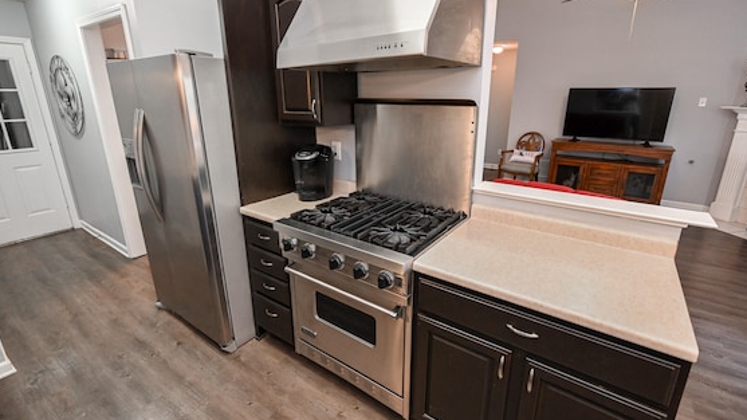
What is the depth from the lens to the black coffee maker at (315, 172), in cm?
208.6
